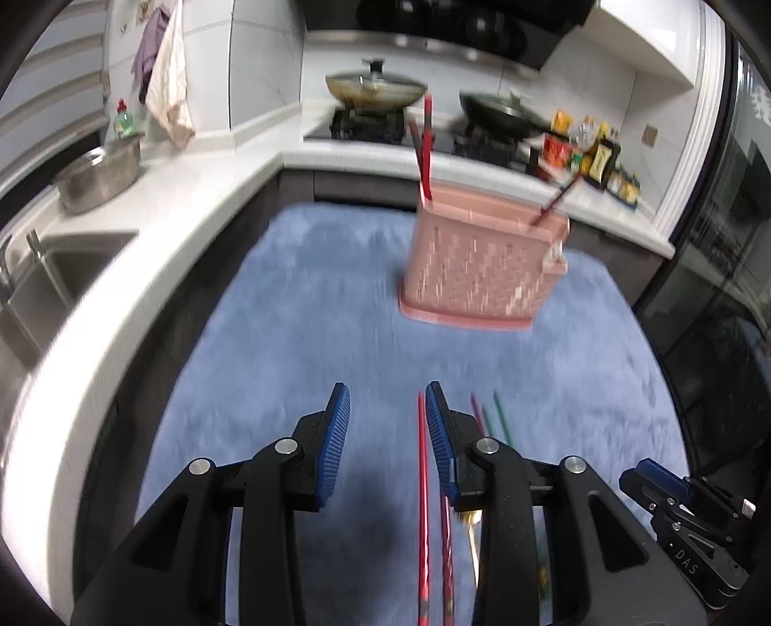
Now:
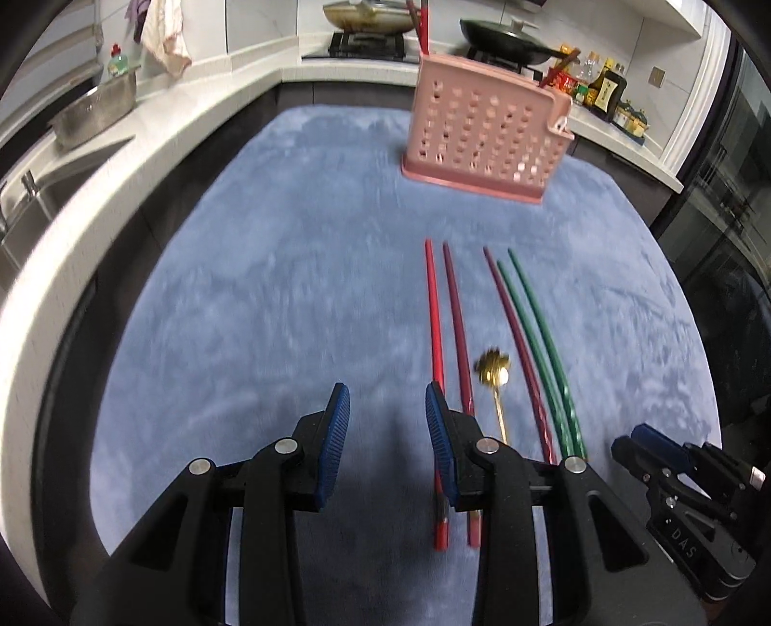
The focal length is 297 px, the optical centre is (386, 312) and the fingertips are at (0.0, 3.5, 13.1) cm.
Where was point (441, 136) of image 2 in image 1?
[438, 277]
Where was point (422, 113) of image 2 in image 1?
[421, 257]
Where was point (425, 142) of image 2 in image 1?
[422, 282]
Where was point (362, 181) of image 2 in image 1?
[361, 319]
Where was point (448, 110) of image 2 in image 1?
[446, 254]
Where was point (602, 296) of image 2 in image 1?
[578, 422]
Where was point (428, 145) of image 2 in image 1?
[425, 285]
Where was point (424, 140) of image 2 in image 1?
[422, 281]
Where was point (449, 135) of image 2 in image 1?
[446, 277]
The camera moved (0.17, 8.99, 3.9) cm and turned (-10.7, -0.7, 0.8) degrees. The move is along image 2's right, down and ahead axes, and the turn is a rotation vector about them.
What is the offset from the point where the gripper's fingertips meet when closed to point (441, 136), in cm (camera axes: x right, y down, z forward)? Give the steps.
In image 1: (438, 277)
Lens distortion: too large to triangulate
Estimated depth: about 26.8 cm
Right of the camera: about 5.8 cm
Down from the camera: about -18.5 cm
From the fingertips = (right, down, depth) - fingertips = (5.8, -18.5, 26.8) - (0.0, 3.5, 13.1) = (5.8, -22.0, 13.7) cm
Between the fingers? no
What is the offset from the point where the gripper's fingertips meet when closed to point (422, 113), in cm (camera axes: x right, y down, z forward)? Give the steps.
In image 1: (421, 257)
Lens distortion: too large to triangulate
Estimated depth: about 25.2 cm
Right of the camera: about 3.7 cm
Down from the camera: about -20.3 cm
From the fingertips = (right, down, depth) - fingertips = (3.7, -20.3, 25.2) - (0.0, 3.5, 13.1) = (3.7, -23.8, 12.1) cm
Between the fingers? no
